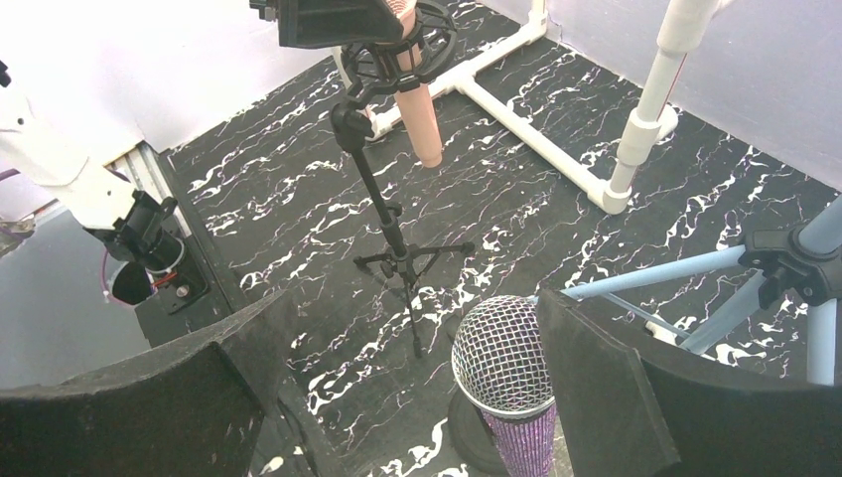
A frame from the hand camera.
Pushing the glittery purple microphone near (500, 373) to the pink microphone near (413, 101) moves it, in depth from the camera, farther
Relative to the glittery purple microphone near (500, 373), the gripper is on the left.
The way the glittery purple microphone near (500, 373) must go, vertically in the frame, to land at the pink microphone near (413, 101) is up.
